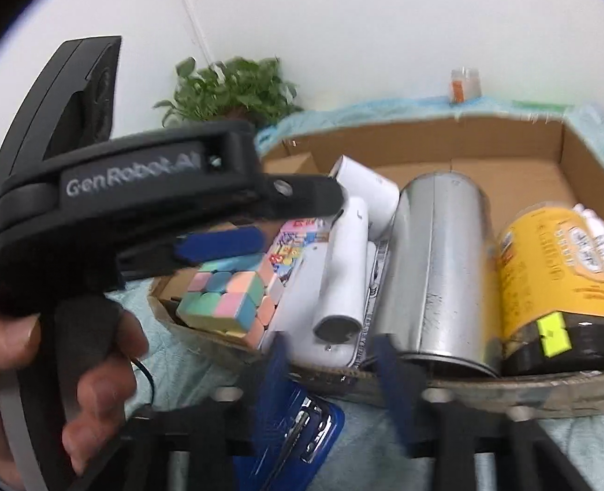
Estimate depth: the potted plant at (x=231, y=91). Use cm. A rough figure will do. Don't use digits. -> seventy-nine centimetres
Find out if the silver tin can at (x=436, y=268) is farther than 12 centimetres from the camera
Write 1 for yes and 0 for no. -> 1
what depth is the yellow bottle at (x=557, y=282) at
Use cm. A rough figure will do. Don't use digits. -> eleven centimetres
What's the z-distance of the white handheld fan at (x=347, y=258) from the camera, in cm? A rough figure will do. Don't use digits. -> eighteen centimetres
whats closer to the camera the small orange-labelled jar at (x=464, y=83) or the pastel puzzle cube at (x=222, y=300) -> the pastel puzzle cube
What's the distance from my viewpoint to the blue stapler at (x=291, y=449), in cm? A rough figure will do. Don't use digits. -> fifteen centimetres
In terms of depth, which comes first from the camera: the spot at (x=451, y=293) or the spot at (x=185, y=446)? -> the spot at (x=185, y=446)
